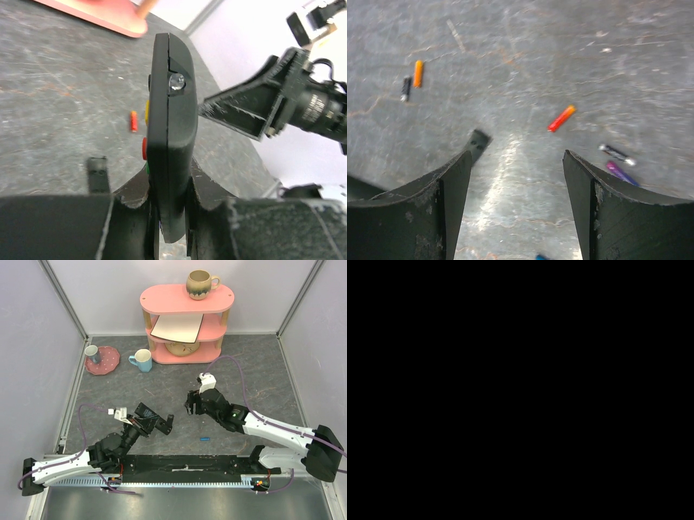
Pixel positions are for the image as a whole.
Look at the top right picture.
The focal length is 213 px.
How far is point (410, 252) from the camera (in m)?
0.070
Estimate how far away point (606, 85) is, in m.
0.272
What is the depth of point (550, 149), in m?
0.279
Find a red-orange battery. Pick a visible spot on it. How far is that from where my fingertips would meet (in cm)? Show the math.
Where the fingertips would meet: pixel (516, 156), depth ≈ 14.9 cm
Red-orange battery: pixel (562, 118), depth ≈ 27.2 cm
Forward = object depth − fingertip depth = 27.2 − 14.9 = 12.3 cm
Right of the fingertips ≈ 5.7 cm
Down from the fingertips ≈ -3.4 cm
Distance = √(forward² + right² + down²) = √(12.3² + 5.7² + (-3.4)²) = 14.0 cm
